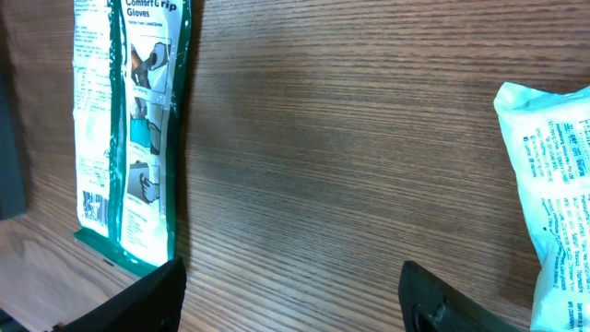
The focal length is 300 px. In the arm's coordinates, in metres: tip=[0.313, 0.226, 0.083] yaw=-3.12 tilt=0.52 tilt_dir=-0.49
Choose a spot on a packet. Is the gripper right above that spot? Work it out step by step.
Packet: at (132, 32)
Spot straight below the gripper: (363, 198)
Error right in the picture ~ -0.179 m
Error up in the picture ~ 0.110 m
Picture right, in the arm's axes = (cos(yaw), sin(yaw)) = (cos(-3.12), sin(-3.12)) = (-1.000, -0.022)
Picture up, in the arm's axes = (-sin(yaw), cos(yaw)) = (0.022, -1.000)
Move = error right * picture right + error up * picture up = -0.179 * (-1.000, -0.022) + 0.110 * (0.022, -1.000) = (0.181, -0.106) m
Target = tip + move = (0.313, 0.226) + (0.181, -0.106) = (0.494, 0.120) m
Length of the move = sqrt(0.181**2 + (-0.106)**2) = 0.210 m
Lined up (within 0.02 m)? 0.210 >= 0.02, so no
